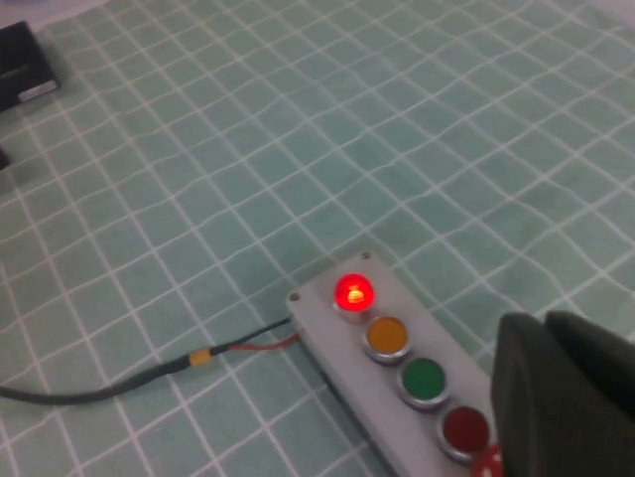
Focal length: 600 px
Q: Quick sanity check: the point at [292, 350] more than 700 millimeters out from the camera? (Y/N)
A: N.
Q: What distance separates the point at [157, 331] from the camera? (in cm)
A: 47.4
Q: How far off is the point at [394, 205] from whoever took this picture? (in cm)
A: 52.6
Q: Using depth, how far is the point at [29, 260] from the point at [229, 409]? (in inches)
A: 9.6
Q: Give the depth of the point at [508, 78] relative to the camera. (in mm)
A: 616
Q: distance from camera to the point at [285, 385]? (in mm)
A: 433
